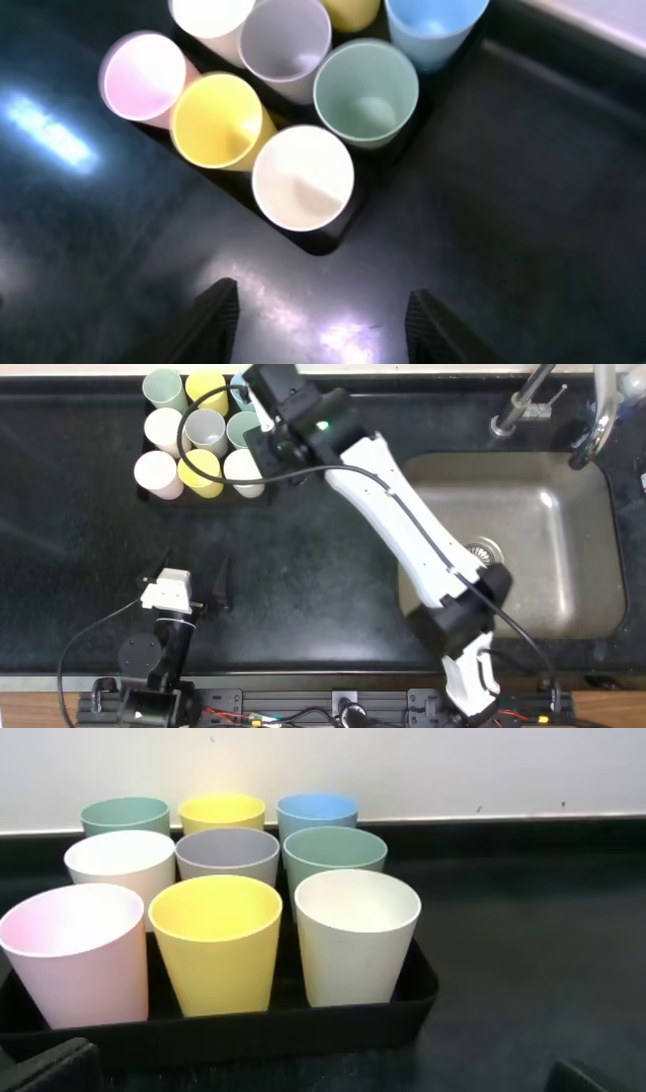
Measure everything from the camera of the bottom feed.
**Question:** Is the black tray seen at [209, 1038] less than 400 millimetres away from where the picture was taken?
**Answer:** Yes.

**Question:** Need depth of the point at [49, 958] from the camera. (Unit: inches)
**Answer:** 9.2 inches.

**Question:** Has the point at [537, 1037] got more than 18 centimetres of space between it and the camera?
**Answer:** Yes.

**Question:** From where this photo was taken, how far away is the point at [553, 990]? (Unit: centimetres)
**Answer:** 37.7 centimetres.

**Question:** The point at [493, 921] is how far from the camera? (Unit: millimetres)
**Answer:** 478 millimetres.

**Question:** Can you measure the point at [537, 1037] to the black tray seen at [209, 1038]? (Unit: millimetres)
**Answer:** 223 millimetres.

